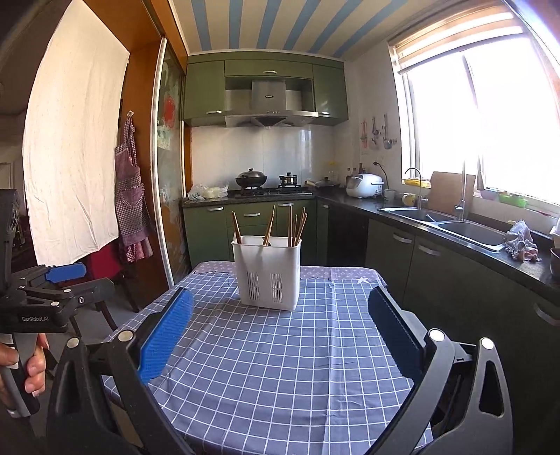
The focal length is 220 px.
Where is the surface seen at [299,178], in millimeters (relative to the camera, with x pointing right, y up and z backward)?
(252, 624, -2502)

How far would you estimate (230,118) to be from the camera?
6.151 ft

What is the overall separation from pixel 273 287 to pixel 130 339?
0.40 metres

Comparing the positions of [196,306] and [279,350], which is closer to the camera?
[279,350]

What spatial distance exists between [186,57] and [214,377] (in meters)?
2.49

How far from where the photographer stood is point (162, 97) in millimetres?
1229

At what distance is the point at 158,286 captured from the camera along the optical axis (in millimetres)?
1418

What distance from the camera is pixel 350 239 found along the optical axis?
1.46 metres

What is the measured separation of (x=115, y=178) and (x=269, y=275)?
1.35 meters

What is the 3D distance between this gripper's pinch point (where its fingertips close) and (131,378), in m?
0.10

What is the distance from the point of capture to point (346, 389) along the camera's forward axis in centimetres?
24.8

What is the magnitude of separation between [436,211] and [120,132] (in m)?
2.21

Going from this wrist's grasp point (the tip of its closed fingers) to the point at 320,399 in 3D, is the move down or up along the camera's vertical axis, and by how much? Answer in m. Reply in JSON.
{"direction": "down", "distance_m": 0.205}

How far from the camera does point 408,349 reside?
0.211ft

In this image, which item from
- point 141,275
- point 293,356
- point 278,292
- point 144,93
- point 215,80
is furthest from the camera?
point 215,80

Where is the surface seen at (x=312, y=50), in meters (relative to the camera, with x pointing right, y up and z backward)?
(0.369, 1.945, -1.700)

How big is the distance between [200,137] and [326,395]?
8.251 ft

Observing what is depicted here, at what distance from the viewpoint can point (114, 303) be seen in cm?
149.7

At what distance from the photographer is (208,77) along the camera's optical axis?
1678 millimetres

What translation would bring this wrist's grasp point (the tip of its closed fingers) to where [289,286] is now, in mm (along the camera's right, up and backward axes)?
(23, -80, -314)

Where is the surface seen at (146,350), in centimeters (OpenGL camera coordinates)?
(-5.0, -4.5, -6.1)

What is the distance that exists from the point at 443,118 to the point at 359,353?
1.67 meters

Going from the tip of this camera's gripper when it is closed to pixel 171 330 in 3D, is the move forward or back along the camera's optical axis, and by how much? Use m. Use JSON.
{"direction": "back", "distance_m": 0.047}

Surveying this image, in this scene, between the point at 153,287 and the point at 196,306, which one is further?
the point at 153,287

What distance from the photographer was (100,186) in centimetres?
93.8

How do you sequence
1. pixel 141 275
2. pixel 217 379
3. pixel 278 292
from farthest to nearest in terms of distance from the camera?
1. pixel 141 275
2. pixel 278 292
3. pixel 217 379

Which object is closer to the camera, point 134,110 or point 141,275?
point 134,110
